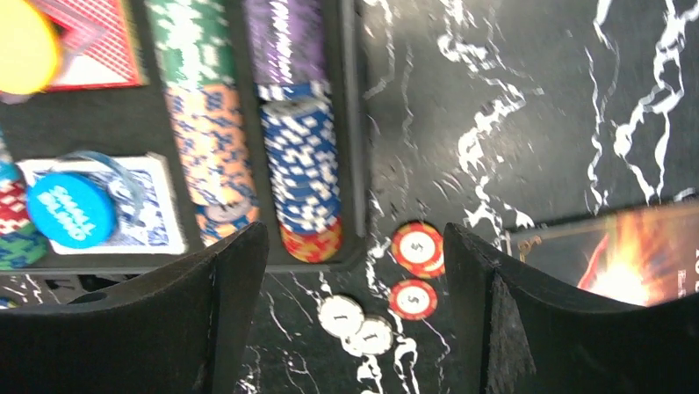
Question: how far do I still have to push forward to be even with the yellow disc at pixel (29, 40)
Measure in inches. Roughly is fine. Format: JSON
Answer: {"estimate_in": 4}

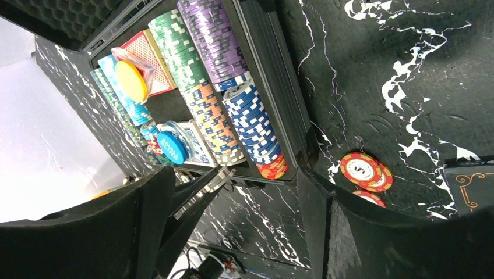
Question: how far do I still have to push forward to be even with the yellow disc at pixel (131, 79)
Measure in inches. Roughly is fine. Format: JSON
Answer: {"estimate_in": 6}

